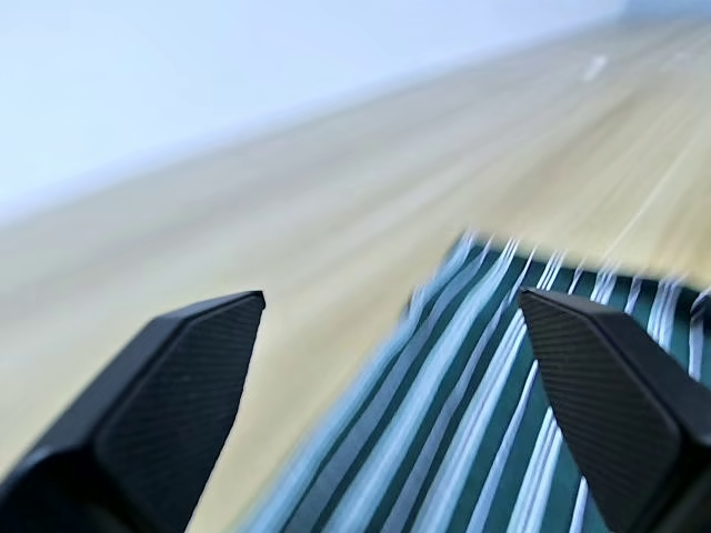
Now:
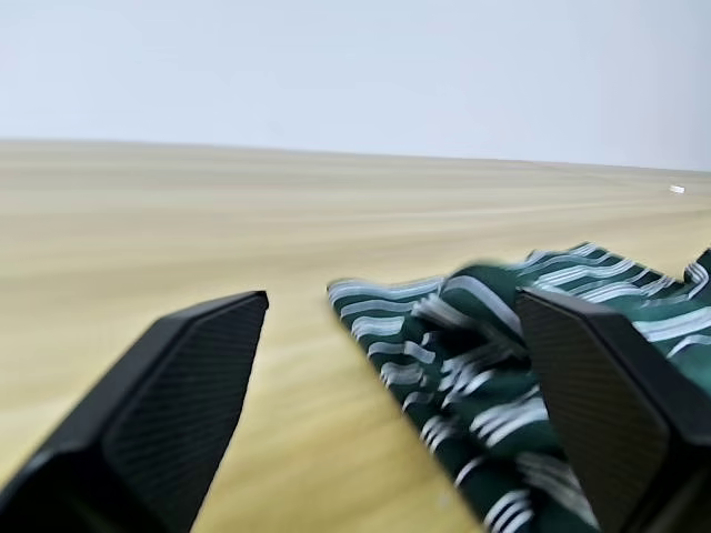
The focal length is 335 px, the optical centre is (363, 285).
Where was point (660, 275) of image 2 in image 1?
[630, 279]
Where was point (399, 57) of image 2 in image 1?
out of view
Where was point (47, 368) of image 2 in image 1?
out of view
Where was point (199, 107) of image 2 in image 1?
out of view
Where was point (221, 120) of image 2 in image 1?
out of view
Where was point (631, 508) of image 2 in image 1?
on the gripper
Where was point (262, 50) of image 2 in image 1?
out of view
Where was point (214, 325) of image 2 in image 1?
on the gripper
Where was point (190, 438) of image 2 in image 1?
on the gripper
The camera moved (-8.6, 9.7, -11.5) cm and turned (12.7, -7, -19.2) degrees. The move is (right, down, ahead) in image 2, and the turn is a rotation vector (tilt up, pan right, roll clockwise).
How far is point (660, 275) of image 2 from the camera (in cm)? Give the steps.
In image 1: (630, 279)
Lens distortion: small
With the camera's turn undone = (630, 279) rotated by (-12.7, 7, 19.2) degrees = (693, 470)
Disparity in y = 470 − 275 = 195 px
Pixels from centre = 470 − 285 = 185 px
Depth = (focal length × move down − pixels from centre × move ahead) ÷ disparity = (335 × 9.7 − 185 × (-11.5)) ÷ 195 = (3249.5 − (-2127.5)) ÷ 195 = 5377 ÷ 195 = 27.6 cm
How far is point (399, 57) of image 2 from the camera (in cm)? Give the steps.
In image 1: out of view, so can't triangulate
Depth ≈ 57.7 cm
